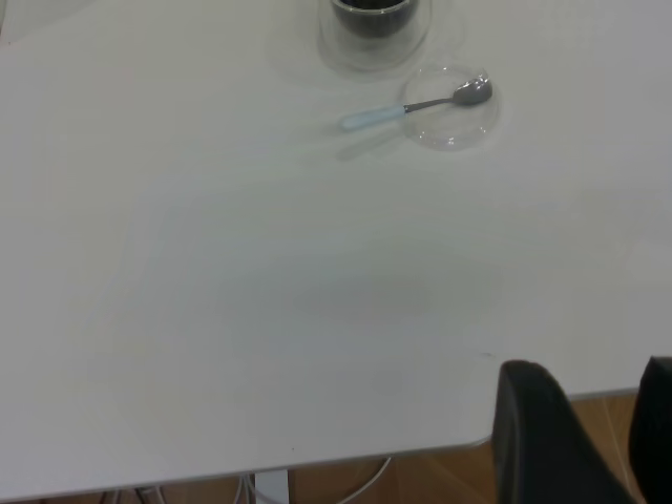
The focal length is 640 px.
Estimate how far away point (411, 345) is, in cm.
47.1
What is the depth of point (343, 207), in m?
0.527
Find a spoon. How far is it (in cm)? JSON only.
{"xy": [475, 91], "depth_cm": 56.0}
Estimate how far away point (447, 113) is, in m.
0.557
